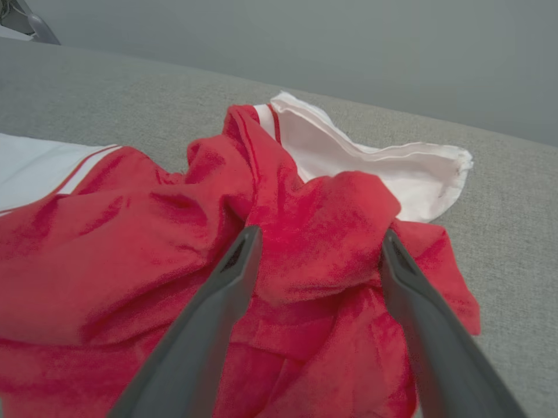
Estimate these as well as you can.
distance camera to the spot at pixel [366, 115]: 10.3 in
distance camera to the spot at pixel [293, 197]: 5.1 in
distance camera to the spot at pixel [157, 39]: 21.3 in
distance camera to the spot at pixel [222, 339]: 2.9 in
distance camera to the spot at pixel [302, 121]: 6.5 in
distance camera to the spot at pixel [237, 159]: 5.4 in
